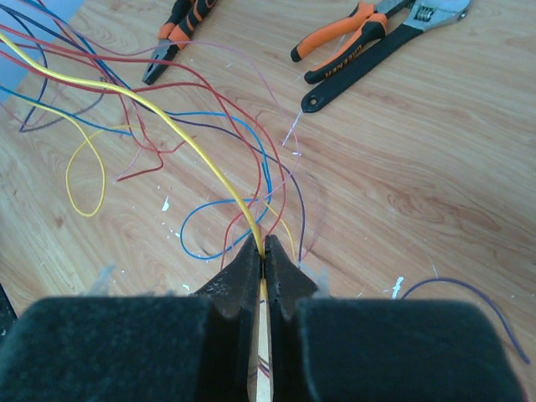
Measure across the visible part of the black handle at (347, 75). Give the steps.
Real size ≈ 13.2 cm
Endpoints: (302, 110), (412, 27)
Size in pixels = √((412 - 302)² + (110 - 27)²) = 138 px
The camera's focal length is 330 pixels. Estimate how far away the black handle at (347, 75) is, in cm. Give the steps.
Depth = focal length · real size / size in pixels = 330 · 13.2 / 138 = 31.6 cm
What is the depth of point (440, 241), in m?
0.253
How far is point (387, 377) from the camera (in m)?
0.029
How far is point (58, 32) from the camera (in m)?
0.621
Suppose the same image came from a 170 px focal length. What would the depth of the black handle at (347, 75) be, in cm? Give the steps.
Depth = focal length · real size / size in pixels = 170 · 13.2 / 138 = 16.3 cm
